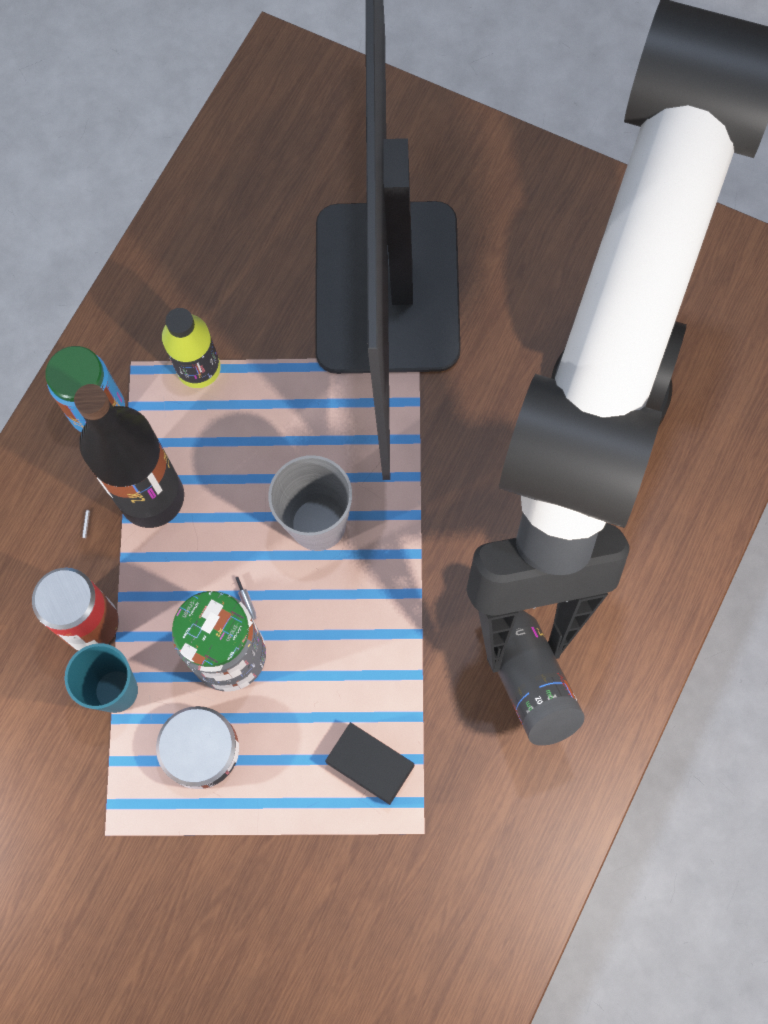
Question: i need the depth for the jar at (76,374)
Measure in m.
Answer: Measured from the camera, the jar at (76,374) is 1.54m away.

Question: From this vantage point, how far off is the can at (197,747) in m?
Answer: The distance from the camera to the can at (197,747) is 1.50m.

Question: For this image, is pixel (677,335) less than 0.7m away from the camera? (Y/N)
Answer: N

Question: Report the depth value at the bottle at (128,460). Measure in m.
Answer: The bottle at (128,460) has a depth from the camera of 1.42m.

